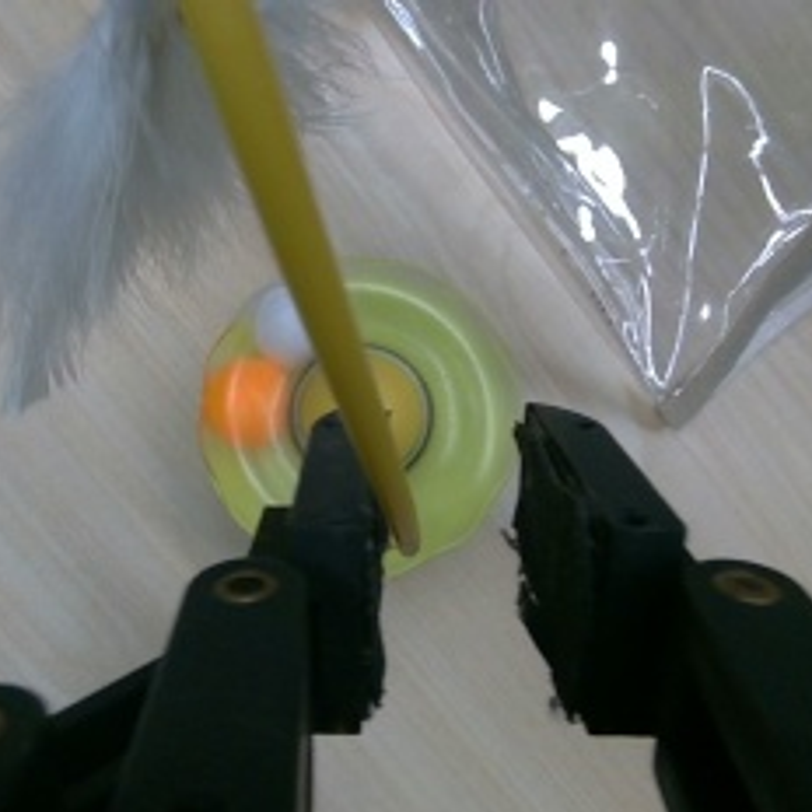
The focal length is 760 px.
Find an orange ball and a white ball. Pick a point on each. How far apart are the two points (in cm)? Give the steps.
Orange ball: pixel (243, 407), depth ≈ 19.5 cm
White ball: pixel (267, 316), depth ≈ 19.8 cm
Difference across the image ≈ 2.4 cm
Depth difference = 19.8 - 19.5 = 0.3 cm
Distance = √(difference across the image² + depth difference²) = √(2.4² + 0.3²) = 2.4 cm
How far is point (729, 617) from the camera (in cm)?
6.6
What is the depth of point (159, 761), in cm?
5.2
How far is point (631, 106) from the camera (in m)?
0.276
